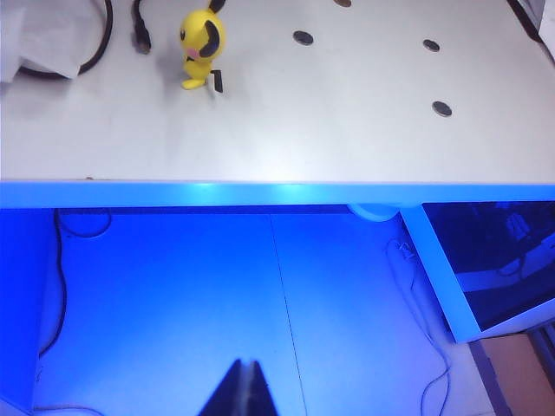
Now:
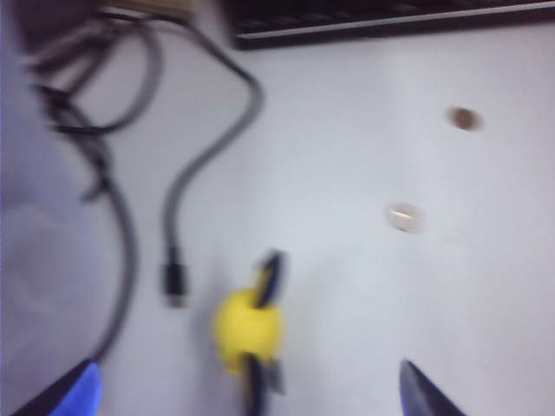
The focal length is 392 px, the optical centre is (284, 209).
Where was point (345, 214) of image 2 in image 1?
[262, 30]
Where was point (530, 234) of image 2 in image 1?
[379, 58]
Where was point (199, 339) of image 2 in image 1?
[161, 70]
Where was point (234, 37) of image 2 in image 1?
out of view
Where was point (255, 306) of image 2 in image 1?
[208, 10]
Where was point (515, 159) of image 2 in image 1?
[372, 24]
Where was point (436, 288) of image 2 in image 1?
[321, 71]
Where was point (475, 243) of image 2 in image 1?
[346, 56]
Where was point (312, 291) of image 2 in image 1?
[240, 61]
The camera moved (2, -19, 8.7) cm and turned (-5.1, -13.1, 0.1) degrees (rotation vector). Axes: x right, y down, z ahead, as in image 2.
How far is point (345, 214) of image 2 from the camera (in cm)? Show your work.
Same point in image 1: (262, 30)
Lens distortion: small
Without the rotation = (262, 30) rotated by (5.1, 13.1, -0.1) degrees = (353, -17)
Disparity in y = -17 − 214 = -231 px
Pixels from centre = -17 − 209 = -226 px
Depth = (focal length × move down − pixels from centre × move ahead) / disparity = (392 × (-19) − (-226) × 8.7) / (-231) = (-7448 − (-1966.2)) / (-231) = -5481.8 / (-231) = 23.7 cm
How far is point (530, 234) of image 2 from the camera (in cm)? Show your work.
Same point in image 1: (379, 58)
Lens distortion: small
Without the rotation = (379, 58) rotated by (5.1, 13.1, -0.1) degrees = (488, 0)
Disparity in y = 0 − 234 = -234 px
Pixels from centre = 0 − 209 = -209 px
Depth = (focal length × move down − pixels from centre × move ahead) / disparity = (392 × (-19) − (-209) × 8.7) / (-234) = (-7448 − (-1818.3)) / (-234) = -5629.7 / (-234) = 24.1 cm
